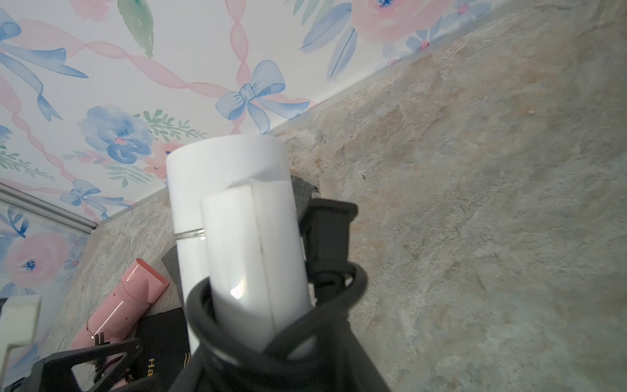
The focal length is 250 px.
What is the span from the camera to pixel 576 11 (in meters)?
0.355

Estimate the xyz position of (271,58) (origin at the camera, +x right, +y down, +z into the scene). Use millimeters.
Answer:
(-67, -199, 383)

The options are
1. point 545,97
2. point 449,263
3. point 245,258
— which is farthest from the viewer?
point 545,97

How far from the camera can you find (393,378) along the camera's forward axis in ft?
0.832

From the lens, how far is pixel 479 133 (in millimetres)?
330

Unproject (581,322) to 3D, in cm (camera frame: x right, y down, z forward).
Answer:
(20.6, 9.1, 22.6)

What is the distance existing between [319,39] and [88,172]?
24.61 inches

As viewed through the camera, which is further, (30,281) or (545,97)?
(30,281)

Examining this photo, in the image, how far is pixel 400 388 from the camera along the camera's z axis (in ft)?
0.816

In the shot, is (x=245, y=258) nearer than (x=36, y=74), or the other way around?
(x=245, y=258)

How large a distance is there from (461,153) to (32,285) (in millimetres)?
1019

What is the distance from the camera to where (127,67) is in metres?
0.381

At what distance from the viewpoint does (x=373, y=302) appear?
29.1 centimetres

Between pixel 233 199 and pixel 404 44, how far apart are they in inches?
16.42

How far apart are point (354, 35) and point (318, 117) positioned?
0.455 feet

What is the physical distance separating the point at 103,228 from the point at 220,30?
2.220 ft

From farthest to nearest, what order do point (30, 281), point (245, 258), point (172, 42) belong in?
1. point (30, 281)
2. point (172, 42)
3. point (245, 258)

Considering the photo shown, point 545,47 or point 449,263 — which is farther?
point 545,47

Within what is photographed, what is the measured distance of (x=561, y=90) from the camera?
12.38 inches

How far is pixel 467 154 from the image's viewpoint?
0.324m

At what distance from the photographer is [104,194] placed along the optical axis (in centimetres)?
62.9

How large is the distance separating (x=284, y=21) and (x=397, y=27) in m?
0.162

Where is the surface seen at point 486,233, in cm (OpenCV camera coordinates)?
(17.1, 3.5, 27.9)
